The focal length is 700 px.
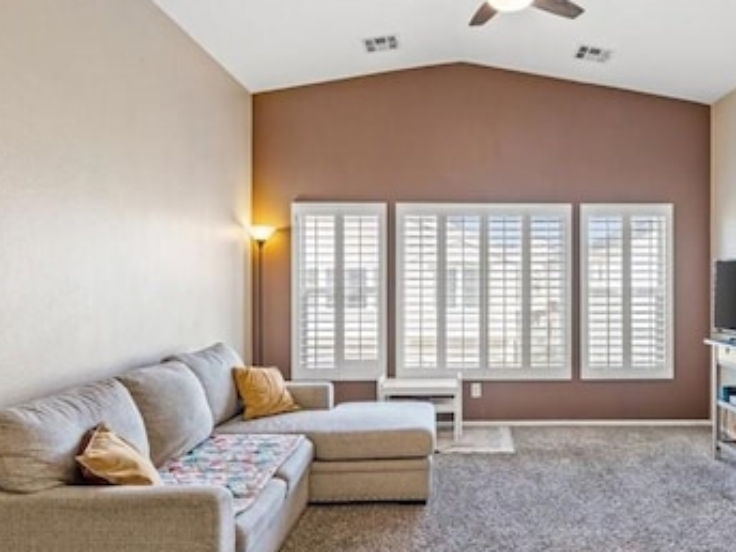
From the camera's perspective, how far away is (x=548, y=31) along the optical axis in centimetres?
531

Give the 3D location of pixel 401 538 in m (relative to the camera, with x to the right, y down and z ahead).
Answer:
(0.19, 1.40, 3.72)

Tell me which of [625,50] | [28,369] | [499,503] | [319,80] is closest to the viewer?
[28,369]

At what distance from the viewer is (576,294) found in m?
6.36

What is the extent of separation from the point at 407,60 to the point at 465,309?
2.31m

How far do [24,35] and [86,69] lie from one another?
0.54 m

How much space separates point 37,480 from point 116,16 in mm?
2625

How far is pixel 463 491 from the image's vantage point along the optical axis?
177 inches

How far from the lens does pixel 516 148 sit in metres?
6.44

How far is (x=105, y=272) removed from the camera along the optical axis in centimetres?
406

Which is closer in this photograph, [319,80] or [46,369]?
[46,369]

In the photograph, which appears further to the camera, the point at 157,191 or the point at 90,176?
the point at 157,191

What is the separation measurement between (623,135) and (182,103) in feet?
12.7

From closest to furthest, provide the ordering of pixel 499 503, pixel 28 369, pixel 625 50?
1. pixel 28 369
2. pixel 499 503
3. pixel 625 50

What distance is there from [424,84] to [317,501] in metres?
3.96

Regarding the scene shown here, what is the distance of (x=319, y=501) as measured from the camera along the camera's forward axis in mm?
4293

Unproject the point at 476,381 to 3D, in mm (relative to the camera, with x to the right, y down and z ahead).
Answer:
(1026, 996, 6458)

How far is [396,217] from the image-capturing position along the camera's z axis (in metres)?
6.53

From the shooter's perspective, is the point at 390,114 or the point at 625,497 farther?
the point at 390,114

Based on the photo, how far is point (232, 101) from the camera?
617 centimetres

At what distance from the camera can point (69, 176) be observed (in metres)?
3.70

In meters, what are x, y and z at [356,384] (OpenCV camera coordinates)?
(-0.08, 1.01, 6.55)

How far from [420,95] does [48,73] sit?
3.69 meters
